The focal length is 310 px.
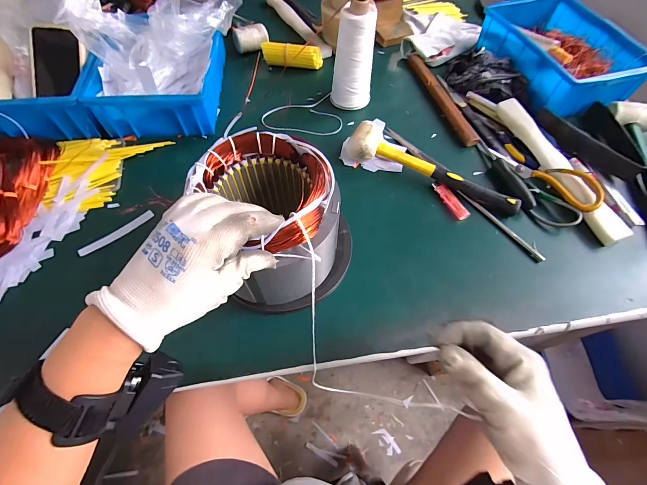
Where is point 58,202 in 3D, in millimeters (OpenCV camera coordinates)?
(-411, -62, 479)

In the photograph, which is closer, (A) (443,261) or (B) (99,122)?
(A) (443,261)

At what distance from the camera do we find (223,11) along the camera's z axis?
23.04 inches

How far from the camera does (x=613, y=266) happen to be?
1.480 feet

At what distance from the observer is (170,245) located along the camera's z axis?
210 millimetres

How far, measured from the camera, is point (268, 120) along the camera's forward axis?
0.593 metres

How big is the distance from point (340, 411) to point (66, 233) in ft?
3.031

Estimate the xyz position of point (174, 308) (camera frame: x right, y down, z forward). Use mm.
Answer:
(-106, 47, 220)

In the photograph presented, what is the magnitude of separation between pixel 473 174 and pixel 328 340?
0.380 m

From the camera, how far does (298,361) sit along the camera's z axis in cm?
37.7

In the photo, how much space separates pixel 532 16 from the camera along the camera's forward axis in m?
0.686

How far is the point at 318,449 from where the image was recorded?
97.4 cm

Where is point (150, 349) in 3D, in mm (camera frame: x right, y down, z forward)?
(-128, 79, 228)

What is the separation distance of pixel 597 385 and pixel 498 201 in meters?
1.065

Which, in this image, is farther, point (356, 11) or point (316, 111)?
point (316, 111)

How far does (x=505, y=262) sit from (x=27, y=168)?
29.13 inches

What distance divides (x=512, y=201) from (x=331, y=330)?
342mm

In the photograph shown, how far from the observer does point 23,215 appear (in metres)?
0.449

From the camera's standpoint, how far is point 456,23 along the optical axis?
767mm

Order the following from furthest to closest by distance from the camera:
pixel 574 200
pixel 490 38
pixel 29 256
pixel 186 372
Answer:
1. pixel 490 38
2. pixel 574 200
3. pixel 29 256
4. pixel 186 372

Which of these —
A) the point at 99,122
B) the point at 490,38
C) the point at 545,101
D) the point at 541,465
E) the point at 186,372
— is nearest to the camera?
the point at 541,465

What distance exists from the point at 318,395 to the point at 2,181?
0.961m
